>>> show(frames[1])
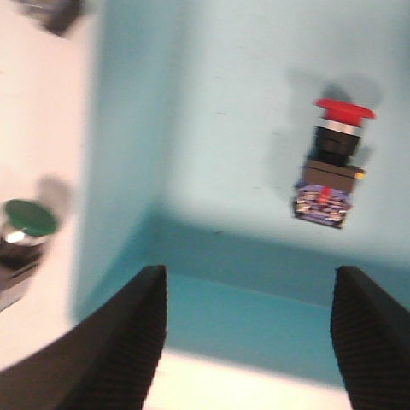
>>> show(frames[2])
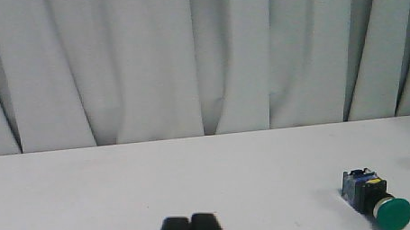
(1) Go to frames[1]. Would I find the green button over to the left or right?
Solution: left
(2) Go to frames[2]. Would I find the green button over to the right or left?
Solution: right
